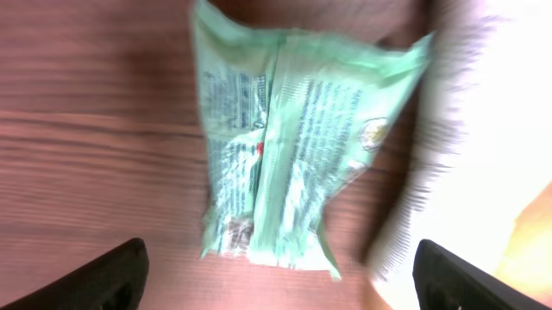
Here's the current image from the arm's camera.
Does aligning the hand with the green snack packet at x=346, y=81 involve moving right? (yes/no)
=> Yes.
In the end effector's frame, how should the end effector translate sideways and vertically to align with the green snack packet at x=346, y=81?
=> Right by 24 mm / up by 54 mm.
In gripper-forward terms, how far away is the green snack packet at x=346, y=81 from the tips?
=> Approx. 22 mm.
